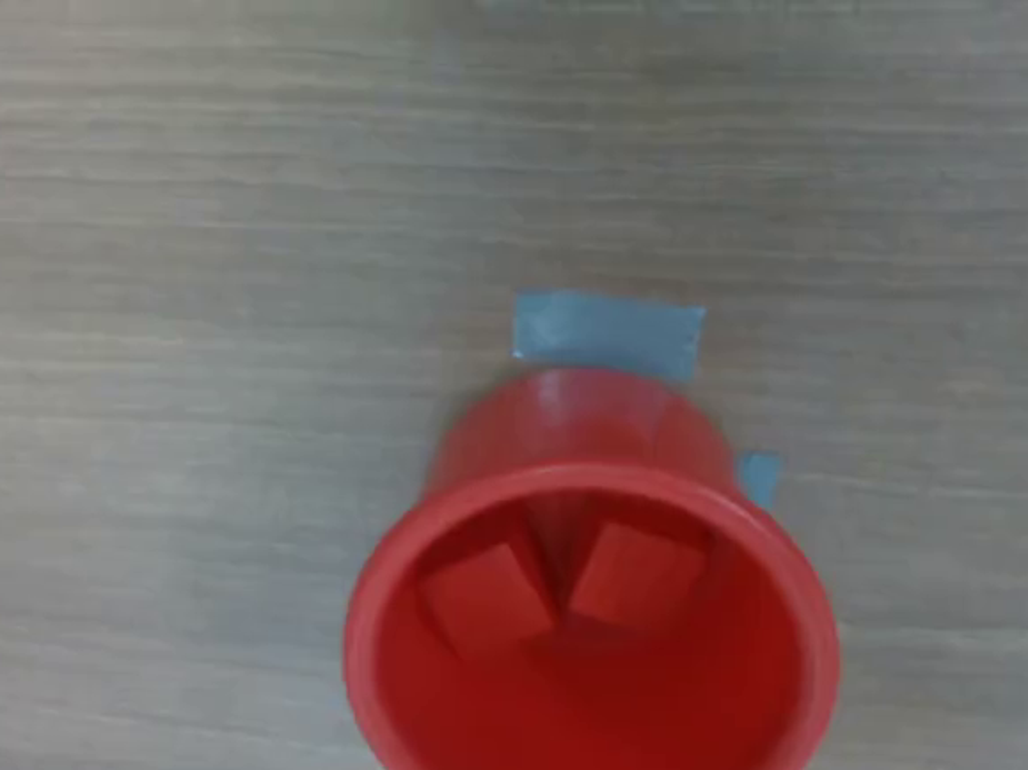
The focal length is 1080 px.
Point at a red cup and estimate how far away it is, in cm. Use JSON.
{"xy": [592, 646], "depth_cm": 28.2}
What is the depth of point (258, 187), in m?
0.251
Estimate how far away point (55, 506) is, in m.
0.294
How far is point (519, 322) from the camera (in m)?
0.259
